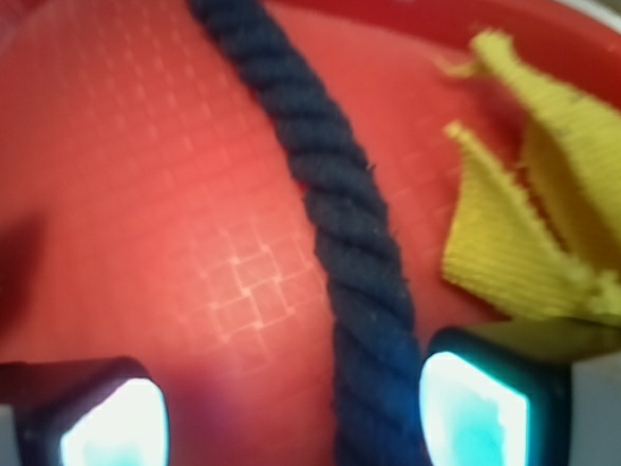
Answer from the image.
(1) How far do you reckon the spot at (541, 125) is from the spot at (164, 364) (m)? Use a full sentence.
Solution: The straight-line distance between the spot at (541, 125) and the spot at (164, 364) is 0.108 metres.
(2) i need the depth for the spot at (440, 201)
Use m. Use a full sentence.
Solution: The z-distance from the camera to the spot at (440, 201) is 0.093 metres.
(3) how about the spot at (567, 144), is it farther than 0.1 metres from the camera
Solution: nope
